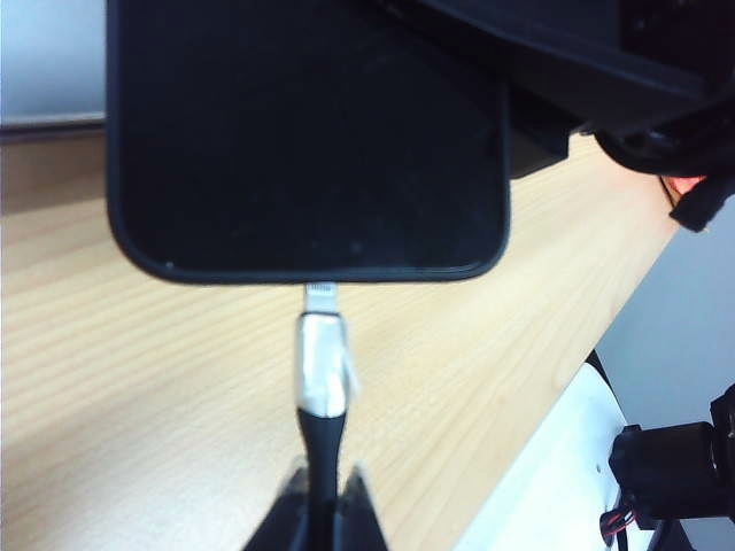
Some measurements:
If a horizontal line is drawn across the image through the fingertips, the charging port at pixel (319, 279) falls above it.
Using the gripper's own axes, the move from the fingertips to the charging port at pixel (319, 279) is 0.1cm to the left, 3.5cm up and 1.4cm forward.
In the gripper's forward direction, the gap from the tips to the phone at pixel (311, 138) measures 2.6cm.
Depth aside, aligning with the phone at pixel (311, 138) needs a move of 0.2cm to the left and 5.7cm up.
